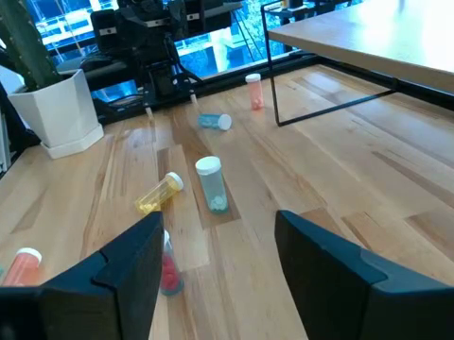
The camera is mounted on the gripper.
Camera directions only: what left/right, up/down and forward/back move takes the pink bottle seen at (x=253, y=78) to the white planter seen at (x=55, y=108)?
Left by 36.2 cm; down by 5.8 cm; back by 2.0 cm.
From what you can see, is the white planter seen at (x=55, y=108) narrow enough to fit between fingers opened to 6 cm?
No.
